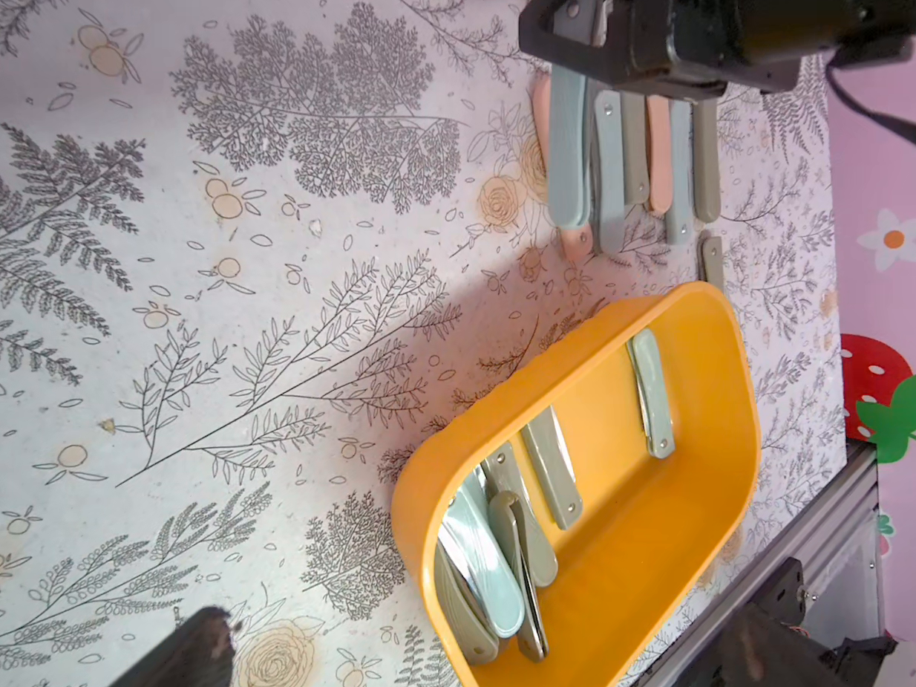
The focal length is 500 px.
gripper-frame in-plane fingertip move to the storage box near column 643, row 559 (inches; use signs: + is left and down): [-4.0, 7.0]
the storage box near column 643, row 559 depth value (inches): 12.9
